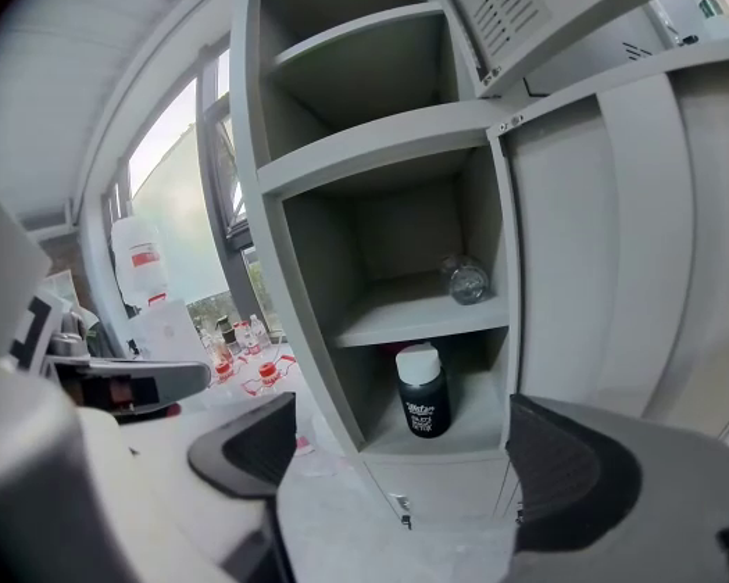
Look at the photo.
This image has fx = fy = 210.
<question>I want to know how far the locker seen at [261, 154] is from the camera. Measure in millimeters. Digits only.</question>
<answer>219</answer>
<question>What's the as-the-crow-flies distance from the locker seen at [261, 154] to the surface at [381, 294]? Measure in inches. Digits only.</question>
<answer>13.6</answer>
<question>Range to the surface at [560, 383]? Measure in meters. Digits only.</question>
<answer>0.140</answer>
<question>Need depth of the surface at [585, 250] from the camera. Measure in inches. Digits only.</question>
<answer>3.9</answer>
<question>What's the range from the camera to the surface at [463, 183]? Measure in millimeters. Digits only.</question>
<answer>380</answer>
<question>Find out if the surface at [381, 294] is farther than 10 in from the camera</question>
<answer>yes</answer>
